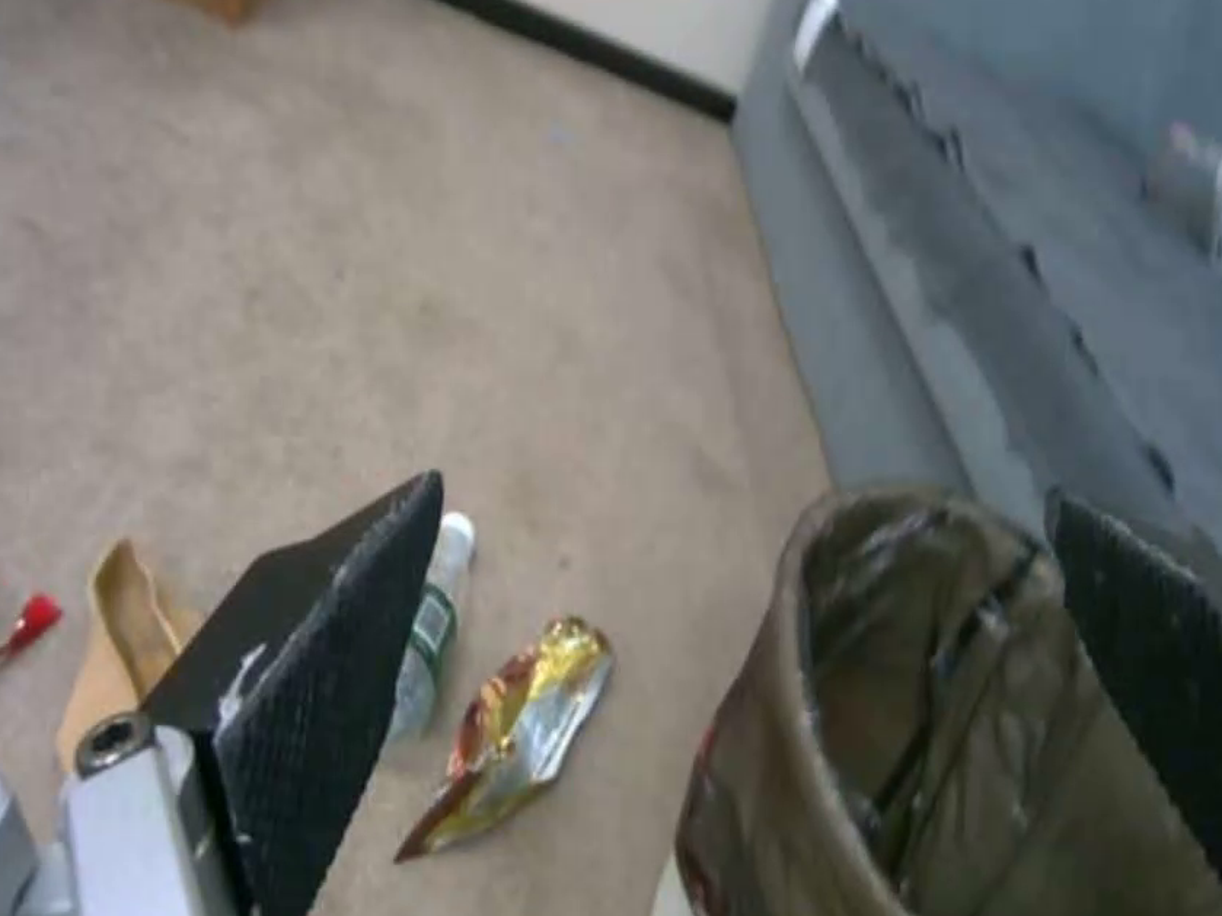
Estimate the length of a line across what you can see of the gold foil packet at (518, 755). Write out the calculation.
Actual size ≈ 7.3 cm
Edge pixels: (461, 726), (555, 775)
Size in pixels = sqrt((555 - 461)^2 + (775 - 726)^2) = 106 px
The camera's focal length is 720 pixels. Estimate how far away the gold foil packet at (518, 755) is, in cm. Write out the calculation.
Distance = focal length * actual size / size in pixels = 720 * 7.3 / 106 = 49.6 cm
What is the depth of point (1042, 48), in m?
1.25
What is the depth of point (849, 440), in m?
0.84
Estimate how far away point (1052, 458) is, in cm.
53.8
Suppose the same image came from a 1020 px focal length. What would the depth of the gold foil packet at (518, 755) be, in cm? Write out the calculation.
Distance = focal length * actual size / size in pixels = 1020 * 7.3 / 106 = 70.2 cm
